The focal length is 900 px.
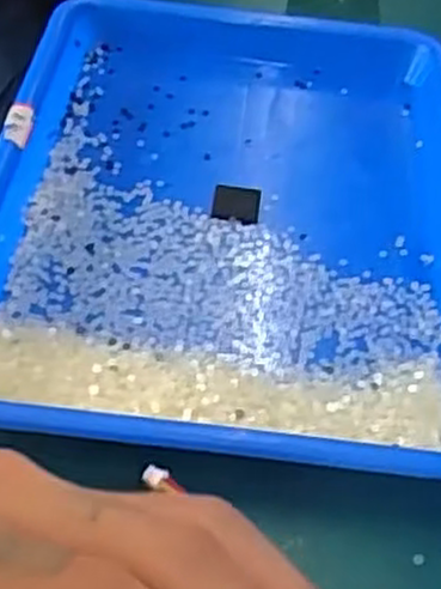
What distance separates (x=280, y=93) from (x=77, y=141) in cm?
13.7

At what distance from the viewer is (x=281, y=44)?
0.56m

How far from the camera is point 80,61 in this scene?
21.62 inches

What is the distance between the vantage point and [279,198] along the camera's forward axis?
1.601 ft

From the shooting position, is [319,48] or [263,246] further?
[319,48]

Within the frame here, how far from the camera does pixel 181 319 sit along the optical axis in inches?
16.72

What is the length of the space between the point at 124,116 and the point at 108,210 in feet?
0.26

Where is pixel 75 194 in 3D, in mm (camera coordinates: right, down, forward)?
(-77, -53, 476)

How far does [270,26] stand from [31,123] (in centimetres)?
17.7

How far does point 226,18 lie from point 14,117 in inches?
6.57

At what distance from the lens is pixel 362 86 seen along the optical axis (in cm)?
56.3

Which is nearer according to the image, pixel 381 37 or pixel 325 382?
pixel 325 382

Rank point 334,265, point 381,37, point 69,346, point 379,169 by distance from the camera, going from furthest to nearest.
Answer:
1. point 381,37
2. point 379,169
3. point 334,265
4. point 69,346

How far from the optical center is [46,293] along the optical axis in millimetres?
429

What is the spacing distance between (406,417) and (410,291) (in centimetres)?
7.7

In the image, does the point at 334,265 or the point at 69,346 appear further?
the point at 334,265

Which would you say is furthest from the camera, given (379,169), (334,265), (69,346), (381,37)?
(381,37)

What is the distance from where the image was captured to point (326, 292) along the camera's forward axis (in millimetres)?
439

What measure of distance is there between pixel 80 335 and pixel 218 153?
6.02 inches

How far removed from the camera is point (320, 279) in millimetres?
446

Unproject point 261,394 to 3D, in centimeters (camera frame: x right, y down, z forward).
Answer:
(1.8, 4.3, 39.4)

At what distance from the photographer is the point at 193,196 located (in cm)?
48.1

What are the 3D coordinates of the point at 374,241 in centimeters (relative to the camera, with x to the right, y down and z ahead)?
(8.0, -2.8, 46.7)
